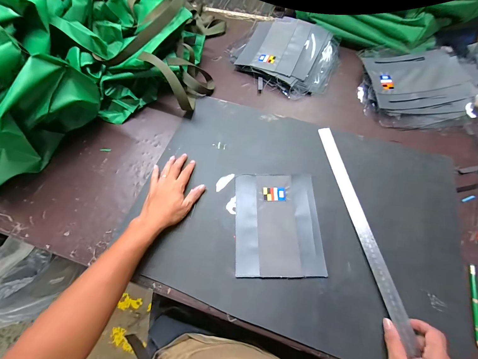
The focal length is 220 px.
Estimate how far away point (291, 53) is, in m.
0.65
